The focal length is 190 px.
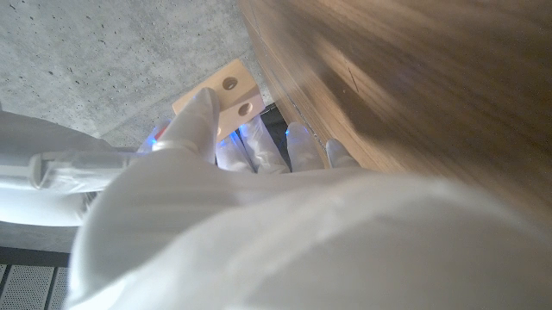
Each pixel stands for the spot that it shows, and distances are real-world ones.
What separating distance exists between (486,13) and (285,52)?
298 mm

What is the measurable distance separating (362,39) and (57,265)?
1788mm

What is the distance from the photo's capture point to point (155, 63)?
64.0cm

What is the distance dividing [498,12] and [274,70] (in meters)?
0.468

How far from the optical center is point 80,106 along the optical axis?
2.145 ft

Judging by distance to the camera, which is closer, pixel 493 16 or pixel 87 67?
pixel 493 16

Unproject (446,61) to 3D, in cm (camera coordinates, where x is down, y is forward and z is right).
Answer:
(-4.1, 8.6, 7.8)

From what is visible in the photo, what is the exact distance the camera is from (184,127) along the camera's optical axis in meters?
0.090

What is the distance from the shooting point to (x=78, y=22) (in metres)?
0.514

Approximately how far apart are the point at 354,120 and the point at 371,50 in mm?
77

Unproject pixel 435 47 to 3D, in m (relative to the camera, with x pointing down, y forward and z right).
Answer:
(-0.048, 0.089, 0.075)

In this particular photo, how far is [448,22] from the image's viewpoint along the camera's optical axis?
3.10 inches

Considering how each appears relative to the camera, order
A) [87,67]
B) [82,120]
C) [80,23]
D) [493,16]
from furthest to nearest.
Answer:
[82,120] > [87,67] > [80,23] > [493,16]

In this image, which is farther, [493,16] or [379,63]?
[379,63]

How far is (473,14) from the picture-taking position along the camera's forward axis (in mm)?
70

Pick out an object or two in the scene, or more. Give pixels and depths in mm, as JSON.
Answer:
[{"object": "block", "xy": [226, 93], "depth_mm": 131}]

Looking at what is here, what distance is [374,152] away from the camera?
0.612 feet

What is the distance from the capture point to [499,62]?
0.069 m
